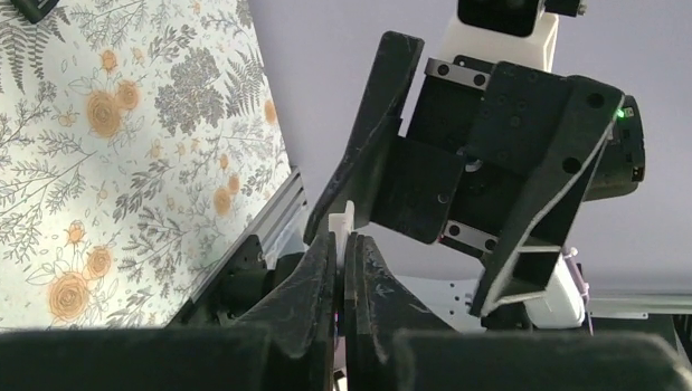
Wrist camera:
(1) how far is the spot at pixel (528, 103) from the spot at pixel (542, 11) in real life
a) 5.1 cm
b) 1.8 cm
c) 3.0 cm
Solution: a) 5.1 cm
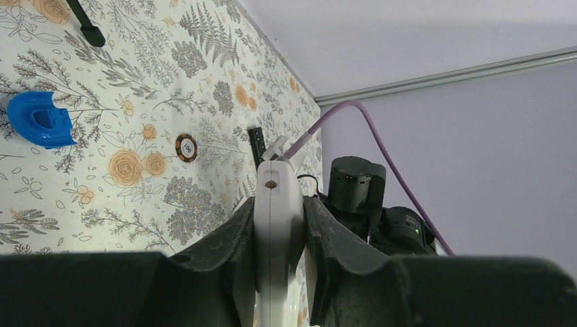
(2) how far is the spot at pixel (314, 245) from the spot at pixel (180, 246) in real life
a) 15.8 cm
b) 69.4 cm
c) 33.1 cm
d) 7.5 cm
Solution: c) 33.1 cm
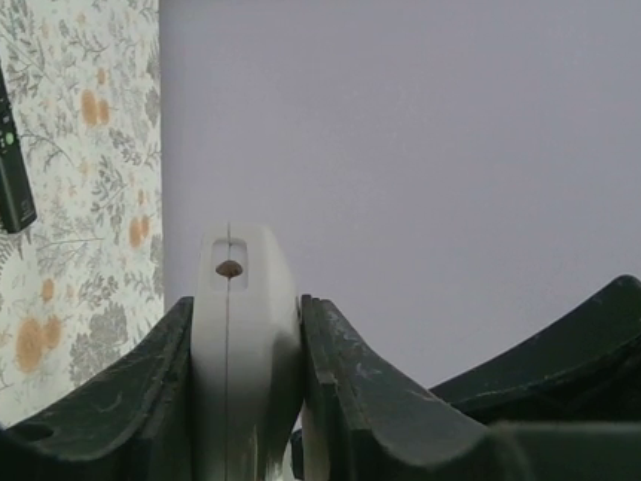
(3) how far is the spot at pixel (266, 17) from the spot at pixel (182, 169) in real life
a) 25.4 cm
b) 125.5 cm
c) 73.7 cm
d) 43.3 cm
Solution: a) 25.4 cm
